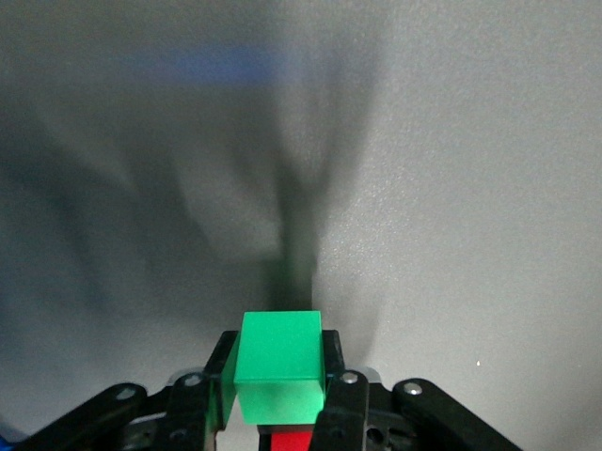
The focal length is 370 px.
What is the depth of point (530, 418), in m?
0.26
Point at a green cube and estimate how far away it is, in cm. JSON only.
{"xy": [278, 378], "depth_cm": 13.1}
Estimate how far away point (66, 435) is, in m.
0.09
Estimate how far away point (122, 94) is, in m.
0.12
